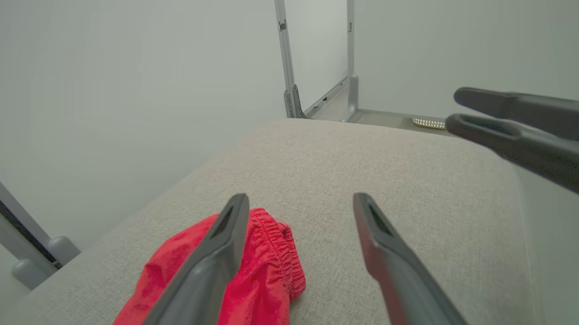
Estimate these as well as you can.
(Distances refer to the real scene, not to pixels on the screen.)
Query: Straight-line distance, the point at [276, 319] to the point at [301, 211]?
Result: 16.9 cm
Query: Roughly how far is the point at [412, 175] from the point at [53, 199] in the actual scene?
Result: 68.9 cm
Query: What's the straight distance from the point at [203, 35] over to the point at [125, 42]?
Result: 22.6 cm
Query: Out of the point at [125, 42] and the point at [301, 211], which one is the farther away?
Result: The point at [125, 42]
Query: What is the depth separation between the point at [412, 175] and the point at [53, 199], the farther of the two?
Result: 18.6 cm
